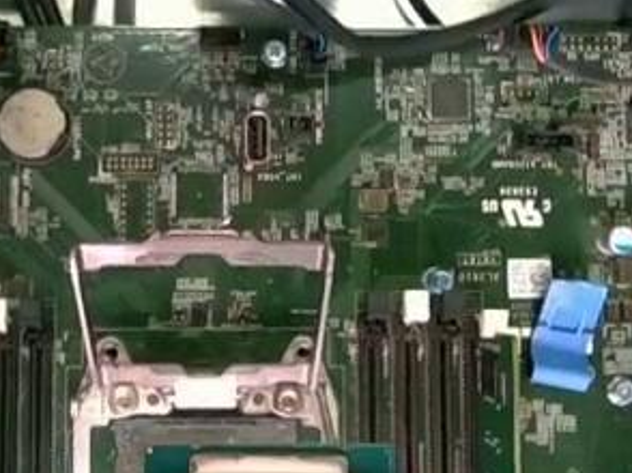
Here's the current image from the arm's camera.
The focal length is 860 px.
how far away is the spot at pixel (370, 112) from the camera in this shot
Depth: 0.255 m.
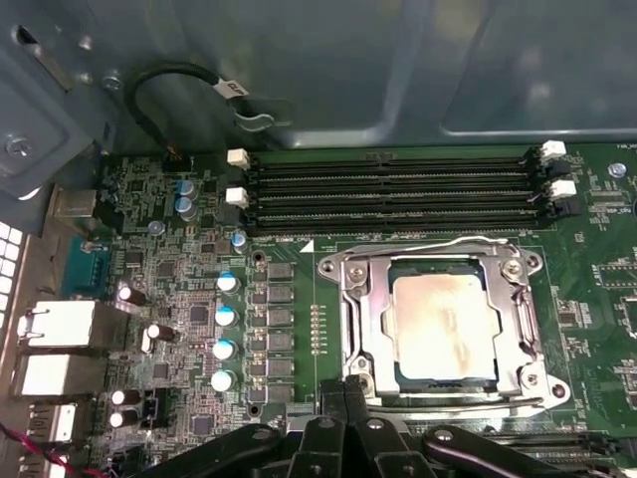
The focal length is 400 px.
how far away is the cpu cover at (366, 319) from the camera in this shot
Depth: 0.168 m.
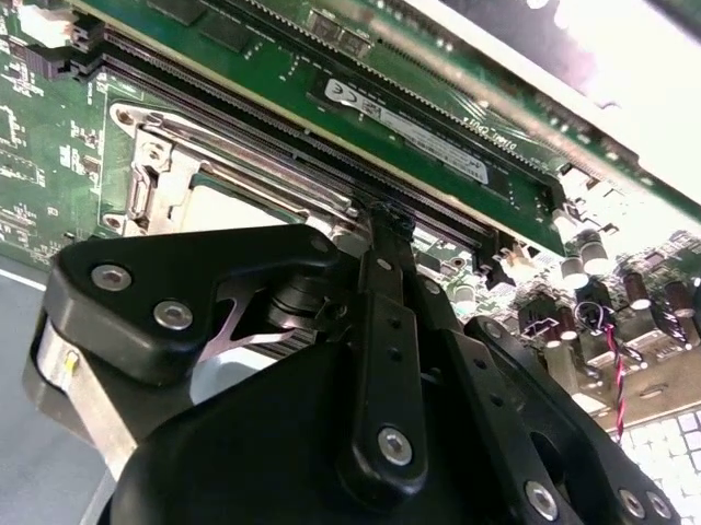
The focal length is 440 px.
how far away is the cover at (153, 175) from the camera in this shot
Depth: 0.152 m.
